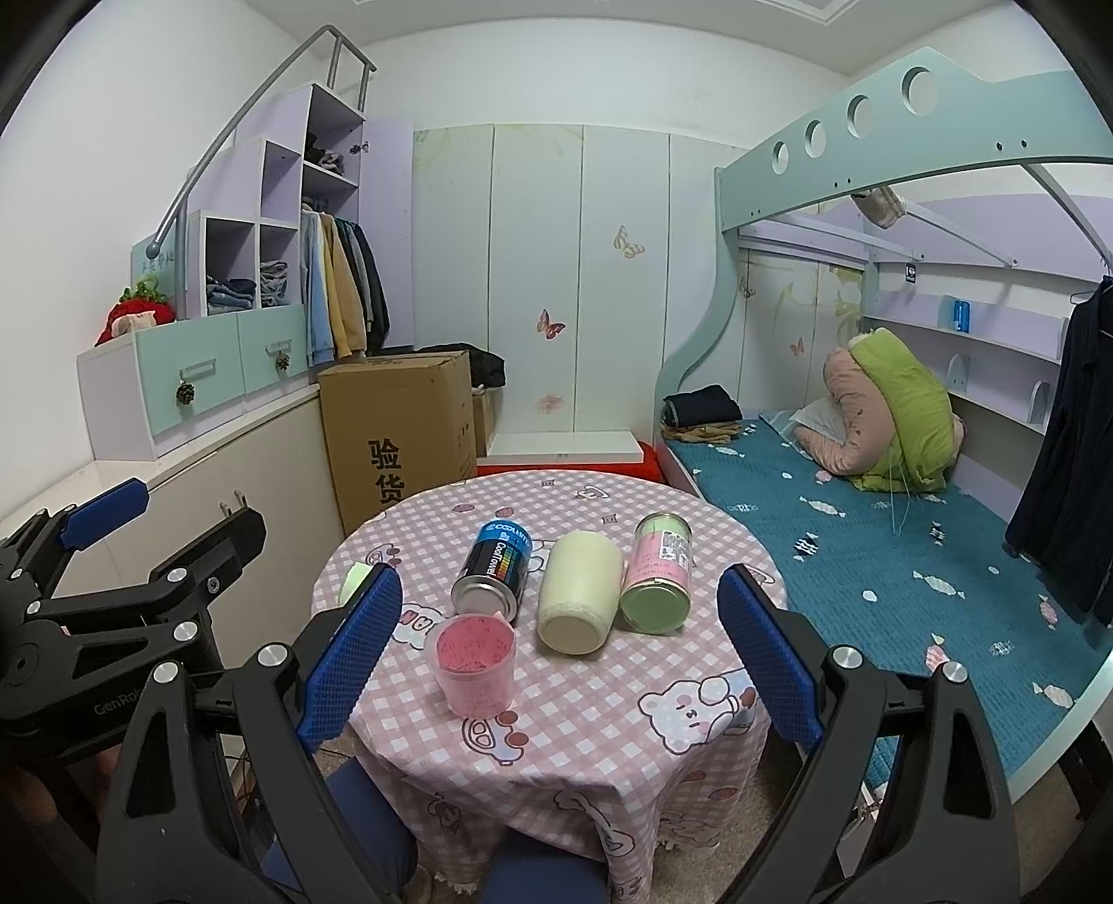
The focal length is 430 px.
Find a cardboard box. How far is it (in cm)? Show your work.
Position in the image: (481, 400)
Endpoints: (479, 457), (485, 389)
Span in pixels = sqrt((485 - 479)^2 + (457 - 389)^2) = 68 px
Physical span ≈ 27.5 cm
Distance = focal length * physical span / span in pixels = 430 * 27.5 / 68 = 173.9 cm
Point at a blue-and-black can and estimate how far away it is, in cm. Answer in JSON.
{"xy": [488, 585], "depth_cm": 37.4}
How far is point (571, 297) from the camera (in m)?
1.79
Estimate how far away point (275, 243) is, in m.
1.13
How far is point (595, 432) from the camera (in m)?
1.98
